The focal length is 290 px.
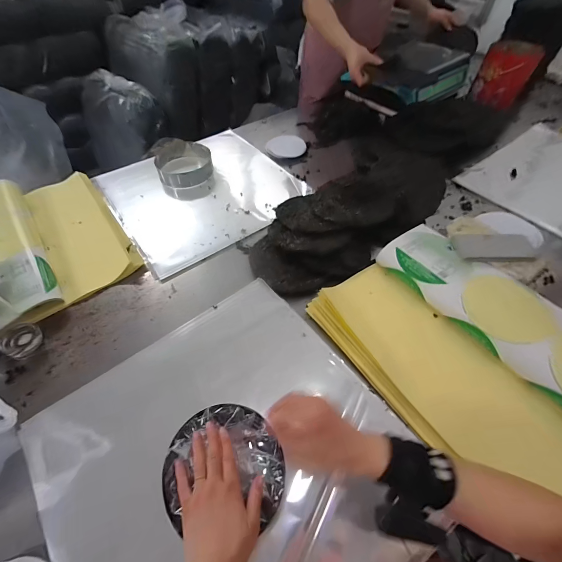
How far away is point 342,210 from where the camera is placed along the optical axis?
0.741 m

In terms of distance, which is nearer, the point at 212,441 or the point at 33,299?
the point at 212,441

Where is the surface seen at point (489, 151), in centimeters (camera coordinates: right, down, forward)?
(72.2, -45.1, 107.3)

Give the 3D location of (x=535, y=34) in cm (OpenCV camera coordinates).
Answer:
(97.2, -94.4, 120.1)

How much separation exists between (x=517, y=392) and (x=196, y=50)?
2.090 m

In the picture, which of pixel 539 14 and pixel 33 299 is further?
pixel 539 14

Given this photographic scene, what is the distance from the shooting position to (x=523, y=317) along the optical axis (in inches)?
22.04

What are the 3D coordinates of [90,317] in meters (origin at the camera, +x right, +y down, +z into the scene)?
(-0.429, 0.084, 0.617)

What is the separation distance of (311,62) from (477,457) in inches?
55.25

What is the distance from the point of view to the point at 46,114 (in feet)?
5.773

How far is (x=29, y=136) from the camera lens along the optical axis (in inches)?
62.22

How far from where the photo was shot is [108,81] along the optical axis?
1.720 m

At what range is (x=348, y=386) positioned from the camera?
0.537 metres

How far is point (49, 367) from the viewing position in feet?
1.797

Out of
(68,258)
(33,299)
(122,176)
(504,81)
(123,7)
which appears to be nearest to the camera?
(33,299)

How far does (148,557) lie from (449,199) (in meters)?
1.068

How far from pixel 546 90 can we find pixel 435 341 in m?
1.484

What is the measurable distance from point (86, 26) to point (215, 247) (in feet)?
7.450

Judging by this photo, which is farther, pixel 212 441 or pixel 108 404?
pixel 108 404

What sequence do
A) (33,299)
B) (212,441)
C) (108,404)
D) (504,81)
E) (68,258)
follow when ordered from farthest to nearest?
(504,81)
(68,258)
(33,299)
(108,404)
(212,441)

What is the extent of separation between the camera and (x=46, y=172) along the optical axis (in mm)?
1757

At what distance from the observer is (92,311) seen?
62.9 cm

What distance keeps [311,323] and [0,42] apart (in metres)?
2.480
